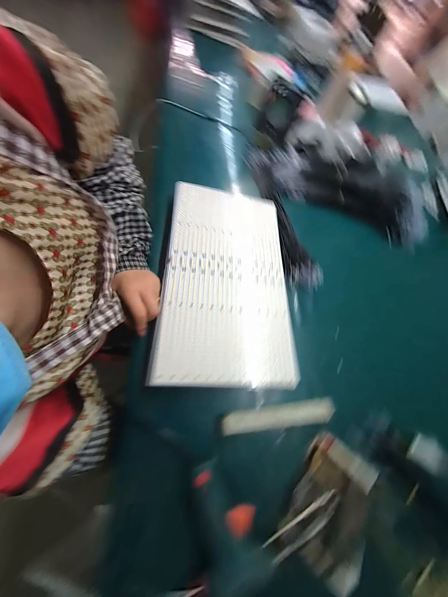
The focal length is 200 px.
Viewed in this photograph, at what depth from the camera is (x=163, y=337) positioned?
31.3 centimetres

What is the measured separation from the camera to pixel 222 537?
0.852ft

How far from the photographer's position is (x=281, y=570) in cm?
35.3

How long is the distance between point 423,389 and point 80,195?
0.783 meters

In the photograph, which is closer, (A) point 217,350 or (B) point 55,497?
(A) point 217,350

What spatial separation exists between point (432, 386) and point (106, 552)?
70.6 cm

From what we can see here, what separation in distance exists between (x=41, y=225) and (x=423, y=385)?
783 mm

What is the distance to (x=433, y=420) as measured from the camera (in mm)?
445

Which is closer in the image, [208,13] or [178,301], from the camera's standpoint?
[178,301]

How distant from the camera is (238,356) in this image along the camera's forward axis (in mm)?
327

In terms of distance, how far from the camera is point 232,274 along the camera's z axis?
0.389 meters

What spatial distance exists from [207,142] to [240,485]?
34.79 inches

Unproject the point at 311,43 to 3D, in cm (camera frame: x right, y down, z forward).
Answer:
(45.7, -132.5, 102.6)

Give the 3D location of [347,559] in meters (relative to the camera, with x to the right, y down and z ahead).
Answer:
(0.170, 0.361, 0.273)

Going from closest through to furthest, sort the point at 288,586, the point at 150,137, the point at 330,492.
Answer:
the point at 330,492 → the point at 288,586 → the point at 150,137

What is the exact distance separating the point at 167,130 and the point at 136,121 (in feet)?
0.334

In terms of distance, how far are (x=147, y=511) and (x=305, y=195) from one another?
77.3 centimetres

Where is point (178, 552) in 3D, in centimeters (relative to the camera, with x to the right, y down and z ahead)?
(-5.6, 31.0, 24.1)

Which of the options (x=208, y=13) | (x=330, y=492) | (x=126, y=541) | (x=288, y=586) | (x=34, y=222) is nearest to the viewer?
(x=34, y=222)

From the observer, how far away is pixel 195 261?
0.379m

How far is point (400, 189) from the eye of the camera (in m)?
0.571

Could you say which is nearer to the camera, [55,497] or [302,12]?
[55,497]

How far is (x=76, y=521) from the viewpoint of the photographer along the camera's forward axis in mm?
608
